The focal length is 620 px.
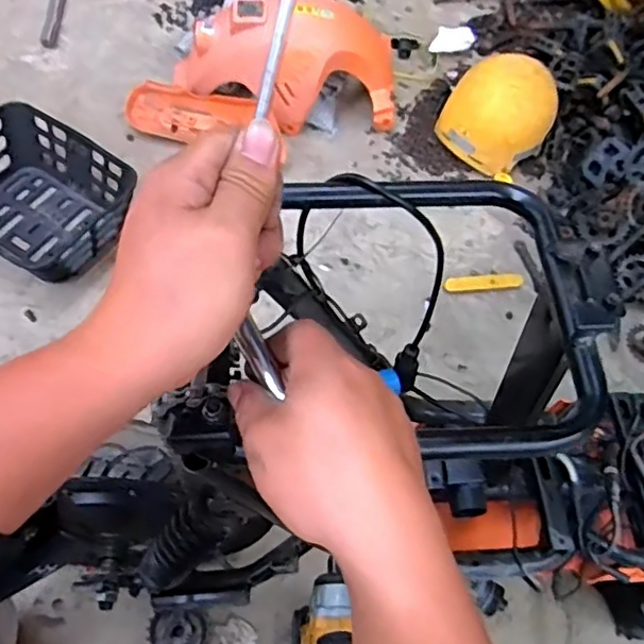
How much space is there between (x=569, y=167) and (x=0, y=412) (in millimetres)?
1252

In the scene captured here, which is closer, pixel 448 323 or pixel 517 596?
pixel 517 596

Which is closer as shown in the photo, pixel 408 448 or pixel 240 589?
pixel 408 448

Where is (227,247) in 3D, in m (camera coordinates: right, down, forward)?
(-0.038, -0.028, 0.257)

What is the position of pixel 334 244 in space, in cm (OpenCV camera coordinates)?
(2.2, -13.8, 122.2)

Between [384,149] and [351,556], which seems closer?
[351,556]

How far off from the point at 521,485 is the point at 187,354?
0.56m

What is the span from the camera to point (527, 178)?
1.30 metres

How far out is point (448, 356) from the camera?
111.0 centimetres

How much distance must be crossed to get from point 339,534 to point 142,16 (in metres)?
1.43

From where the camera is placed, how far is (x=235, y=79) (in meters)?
1.25

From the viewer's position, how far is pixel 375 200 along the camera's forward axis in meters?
0.48

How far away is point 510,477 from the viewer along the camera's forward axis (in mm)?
715

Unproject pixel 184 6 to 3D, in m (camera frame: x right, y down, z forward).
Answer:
(-0.309, -0.686, 1.489)

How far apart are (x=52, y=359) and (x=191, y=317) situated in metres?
0.06

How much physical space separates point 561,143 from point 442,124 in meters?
0.24

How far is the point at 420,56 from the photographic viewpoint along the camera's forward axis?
1.45m

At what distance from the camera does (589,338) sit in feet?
1.33

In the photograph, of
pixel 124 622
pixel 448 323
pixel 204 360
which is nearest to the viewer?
pixel 204 360

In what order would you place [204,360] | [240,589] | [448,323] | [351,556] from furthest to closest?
[448,323], [240,589], [204,360], [351,556]

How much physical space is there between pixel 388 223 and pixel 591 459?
0.60 metres

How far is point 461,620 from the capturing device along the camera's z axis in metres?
0.25

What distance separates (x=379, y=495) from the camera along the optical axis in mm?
252
